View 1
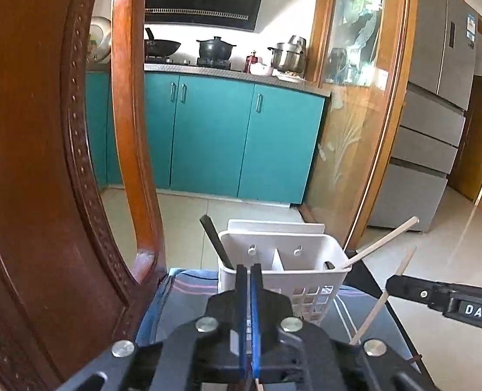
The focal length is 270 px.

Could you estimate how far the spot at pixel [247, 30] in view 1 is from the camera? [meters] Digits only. 1.603
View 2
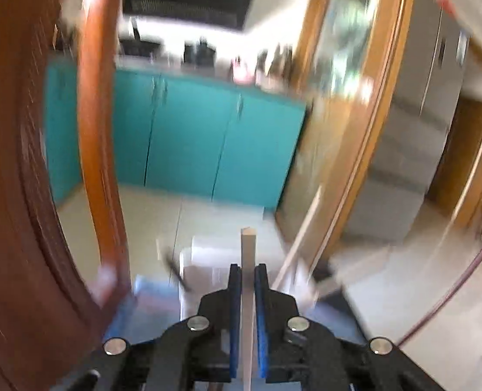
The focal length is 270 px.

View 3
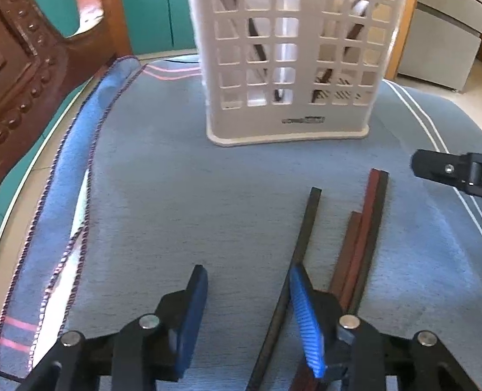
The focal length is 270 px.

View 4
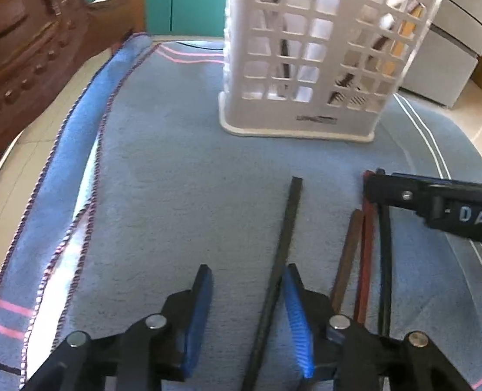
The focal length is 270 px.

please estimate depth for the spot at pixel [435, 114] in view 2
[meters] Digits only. 1.349
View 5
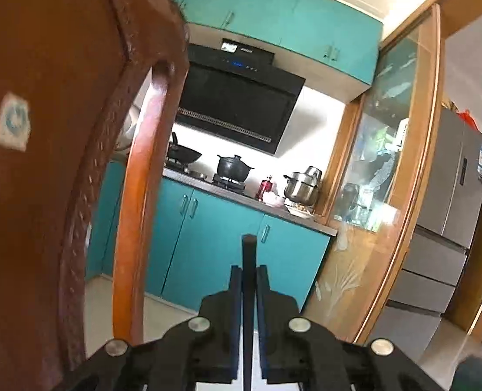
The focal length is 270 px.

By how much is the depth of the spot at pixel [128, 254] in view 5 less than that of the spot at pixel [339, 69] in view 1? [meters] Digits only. 1.071
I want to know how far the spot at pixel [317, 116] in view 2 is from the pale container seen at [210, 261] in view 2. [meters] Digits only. 1.280
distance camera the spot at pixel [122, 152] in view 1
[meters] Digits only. 0.274
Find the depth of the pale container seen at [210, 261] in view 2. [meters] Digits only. 0.289
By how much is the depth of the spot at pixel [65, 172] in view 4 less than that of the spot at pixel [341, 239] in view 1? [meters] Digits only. 0.974
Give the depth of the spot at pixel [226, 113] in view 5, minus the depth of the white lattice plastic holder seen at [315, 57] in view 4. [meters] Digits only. 1.614
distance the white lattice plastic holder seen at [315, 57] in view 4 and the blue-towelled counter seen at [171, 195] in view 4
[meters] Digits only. 0.129
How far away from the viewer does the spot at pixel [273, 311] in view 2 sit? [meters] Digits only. 0.093
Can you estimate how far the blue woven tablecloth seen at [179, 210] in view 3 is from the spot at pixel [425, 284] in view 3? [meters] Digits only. 0.146
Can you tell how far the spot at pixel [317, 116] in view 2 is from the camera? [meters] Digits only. 1.375
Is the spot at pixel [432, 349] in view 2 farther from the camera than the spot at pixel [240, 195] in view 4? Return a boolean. True
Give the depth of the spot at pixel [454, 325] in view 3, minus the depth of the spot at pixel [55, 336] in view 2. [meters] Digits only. -0.043
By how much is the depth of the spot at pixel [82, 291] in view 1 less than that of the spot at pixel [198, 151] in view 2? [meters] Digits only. 1.319
